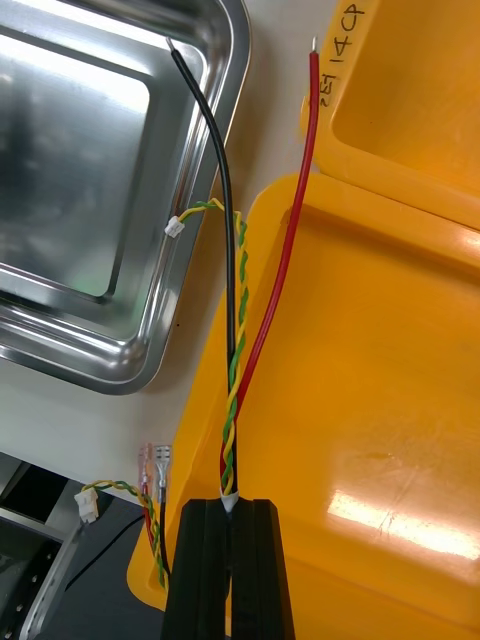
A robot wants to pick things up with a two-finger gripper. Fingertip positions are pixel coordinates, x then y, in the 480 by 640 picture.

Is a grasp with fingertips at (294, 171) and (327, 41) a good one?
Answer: No

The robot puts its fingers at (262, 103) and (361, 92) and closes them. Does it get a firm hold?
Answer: Yes

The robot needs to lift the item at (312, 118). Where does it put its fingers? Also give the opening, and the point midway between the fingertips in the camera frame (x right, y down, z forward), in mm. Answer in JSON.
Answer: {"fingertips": [[278, 107], [341, 107]], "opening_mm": 27, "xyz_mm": [34, -92, 169]}

